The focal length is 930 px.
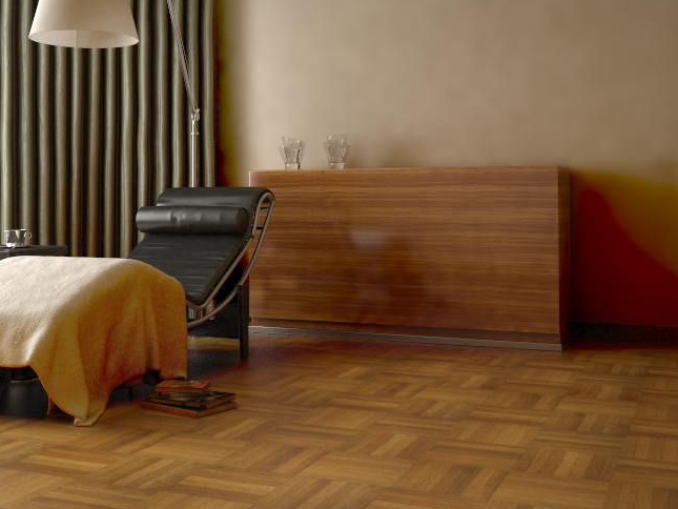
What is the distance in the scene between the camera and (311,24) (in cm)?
541

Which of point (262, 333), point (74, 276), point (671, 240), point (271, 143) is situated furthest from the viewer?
point (271, 143)

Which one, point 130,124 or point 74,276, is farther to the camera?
point 130,124

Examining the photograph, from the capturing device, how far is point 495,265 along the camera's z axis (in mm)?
4651

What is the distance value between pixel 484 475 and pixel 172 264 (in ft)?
7.10

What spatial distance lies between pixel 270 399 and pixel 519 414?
2.95ft

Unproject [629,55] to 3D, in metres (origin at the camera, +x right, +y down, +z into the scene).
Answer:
(1.50, -1.03, 4.77)

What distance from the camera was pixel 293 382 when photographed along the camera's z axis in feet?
12.5

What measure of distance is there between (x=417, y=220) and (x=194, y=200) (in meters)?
1.14

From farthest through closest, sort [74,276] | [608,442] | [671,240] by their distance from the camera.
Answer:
[671,240] → [74,276] → [608,442]

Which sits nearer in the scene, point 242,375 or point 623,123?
point 242,375

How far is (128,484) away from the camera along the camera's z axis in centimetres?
245

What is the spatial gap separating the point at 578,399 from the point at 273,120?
8.98 ft

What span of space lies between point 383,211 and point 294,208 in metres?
0.50

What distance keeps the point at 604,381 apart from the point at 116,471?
2116 millimetres

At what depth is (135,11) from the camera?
17.5 ft

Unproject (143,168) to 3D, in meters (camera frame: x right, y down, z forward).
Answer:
(-1.13, -0.49, 5.31)

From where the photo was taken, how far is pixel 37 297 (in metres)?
3.23

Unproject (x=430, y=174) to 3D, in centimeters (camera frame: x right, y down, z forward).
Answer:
(47, -41, 474)

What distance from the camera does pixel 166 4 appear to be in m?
5.31

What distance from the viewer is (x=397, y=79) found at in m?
5.24

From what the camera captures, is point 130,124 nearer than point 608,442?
No

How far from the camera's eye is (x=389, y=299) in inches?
191
